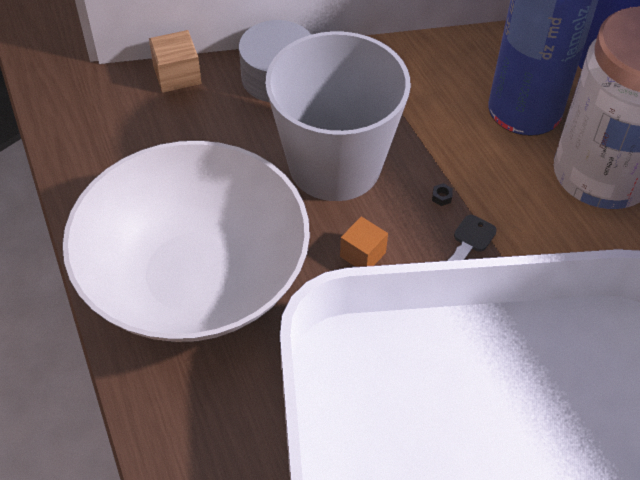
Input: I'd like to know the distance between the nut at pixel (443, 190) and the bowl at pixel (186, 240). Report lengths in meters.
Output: 0.174 metres
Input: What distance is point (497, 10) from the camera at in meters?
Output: 0.743 metres
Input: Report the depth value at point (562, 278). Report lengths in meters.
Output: 0.580 metres
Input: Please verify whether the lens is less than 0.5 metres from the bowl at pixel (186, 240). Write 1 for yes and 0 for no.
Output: 0
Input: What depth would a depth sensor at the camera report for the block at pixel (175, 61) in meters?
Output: 0.683 metres
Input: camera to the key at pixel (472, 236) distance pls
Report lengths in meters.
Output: 0.626 metres
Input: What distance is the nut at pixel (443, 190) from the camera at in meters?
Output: 0.649 metres
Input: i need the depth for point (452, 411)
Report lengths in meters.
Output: 0.552 metres
